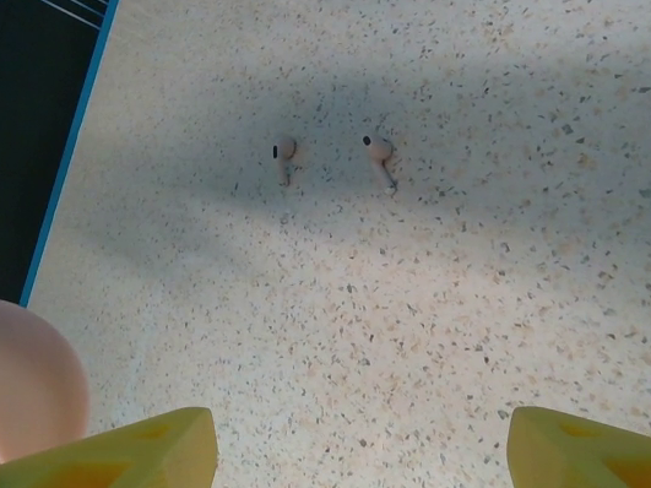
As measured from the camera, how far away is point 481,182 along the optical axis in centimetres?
20.6

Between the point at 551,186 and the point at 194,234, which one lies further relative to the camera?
the point at 194,234

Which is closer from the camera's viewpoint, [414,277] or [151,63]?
[414,277]

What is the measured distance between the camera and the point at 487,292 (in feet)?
0.632

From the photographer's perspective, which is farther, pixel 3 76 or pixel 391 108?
pixel 3 76

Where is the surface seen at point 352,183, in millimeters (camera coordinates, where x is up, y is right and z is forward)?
(33, 15, 261)

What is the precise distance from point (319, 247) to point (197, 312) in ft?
0.399

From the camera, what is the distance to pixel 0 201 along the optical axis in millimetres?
655

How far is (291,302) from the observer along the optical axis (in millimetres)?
275

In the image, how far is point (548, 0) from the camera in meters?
0.202

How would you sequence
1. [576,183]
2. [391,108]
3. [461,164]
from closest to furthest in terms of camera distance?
1. [576,183]
2. [461,164]
3. [391,108]

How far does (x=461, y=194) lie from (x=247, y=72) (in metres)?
0.223

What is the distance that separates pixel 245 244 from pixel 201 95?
0.164 metres

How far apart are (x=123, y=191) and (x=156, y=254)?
4.48 inches

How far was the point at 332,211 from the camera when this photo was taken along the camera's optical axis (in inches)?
10.53

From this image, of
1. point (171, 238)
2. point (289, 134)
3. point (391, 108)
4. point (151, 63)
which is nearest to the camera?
point (391, 108)

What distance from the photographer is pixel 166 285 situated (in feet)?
1.256

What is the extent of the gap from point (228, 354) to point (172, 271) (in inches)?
4.17

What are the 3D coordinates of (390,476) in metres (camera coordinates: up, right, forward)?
(-0.101, 0.028, 0.205)

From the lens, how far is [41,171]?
2.228 feet

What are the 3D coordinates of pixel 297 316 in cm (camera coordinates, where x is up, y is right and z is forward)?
(-4.1, -1.5, 26.9)

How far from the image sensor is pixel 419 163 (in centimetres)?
23.2

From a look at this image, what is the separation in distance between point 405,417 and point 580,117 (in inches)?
5.64
